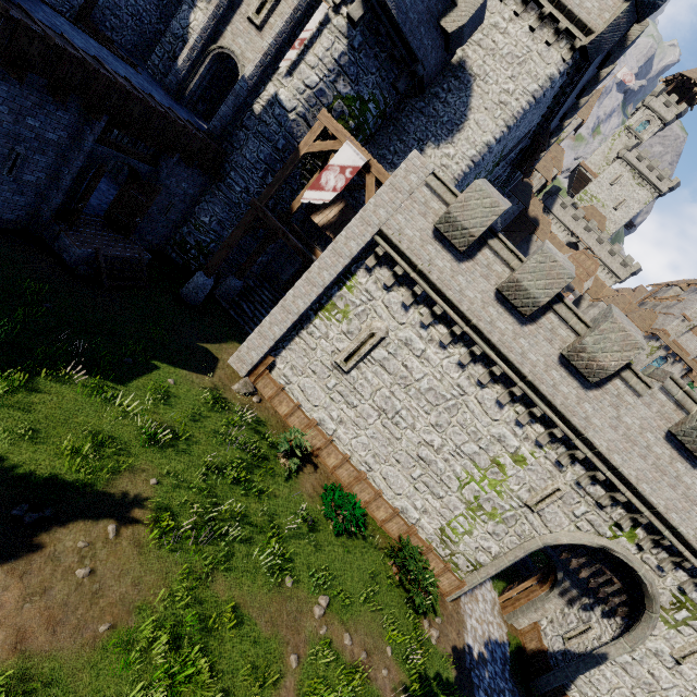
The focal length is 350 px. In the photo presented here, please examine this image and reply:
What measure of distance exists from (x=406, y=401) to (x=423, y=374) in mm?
1279

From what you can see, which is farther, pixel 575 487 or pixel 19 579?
pixel 575 487

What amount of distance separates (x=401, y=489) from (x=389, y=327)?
6727mm

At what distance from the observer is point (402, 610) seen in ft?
39.9

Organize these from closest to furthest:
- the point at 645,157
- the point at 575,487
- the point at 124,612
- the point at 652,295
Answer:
the point at 124,612, the point at 575,487, the point at 652,295, the point at 645,157

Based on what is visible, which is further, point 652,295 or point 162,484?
point 652,295

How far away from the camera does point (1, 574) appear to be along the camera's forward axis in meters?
5.94

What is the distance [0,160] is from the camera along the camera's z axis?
971 centimetres

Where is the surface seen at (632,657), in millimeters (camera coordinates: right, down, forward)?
(10691, 11635, 13133)

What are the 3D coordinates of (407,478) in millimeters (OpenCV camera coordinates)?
(2422, 5310, 14219)

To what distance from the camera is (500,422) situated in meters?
13.0

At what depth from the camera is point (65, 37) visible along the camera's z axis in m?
9.39

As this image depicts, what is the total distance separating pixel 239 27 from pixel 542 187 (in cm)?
5245

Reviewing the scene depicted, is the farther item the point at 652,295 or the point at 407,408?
the point at 652,295

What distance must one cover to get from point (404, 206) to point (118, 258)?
431 inches

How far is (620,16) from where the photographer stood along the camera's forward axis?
14.5m

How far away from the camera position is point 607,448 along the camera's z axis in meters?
11.7

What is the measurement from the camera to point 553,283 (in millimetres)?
10914

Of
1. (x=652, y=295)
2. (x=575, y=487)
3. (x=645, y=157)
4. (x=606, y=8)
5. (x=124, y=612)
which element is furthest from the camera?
(x=645, y=157)

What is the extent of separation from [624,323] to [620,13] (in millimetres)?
13956

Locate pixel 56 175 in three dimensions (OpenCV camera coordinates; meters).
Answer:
(-9.31, -5.50, 11.10)

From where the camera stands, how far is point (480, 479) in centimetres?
1349

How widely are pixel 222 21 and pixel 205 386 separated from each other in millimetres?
15703
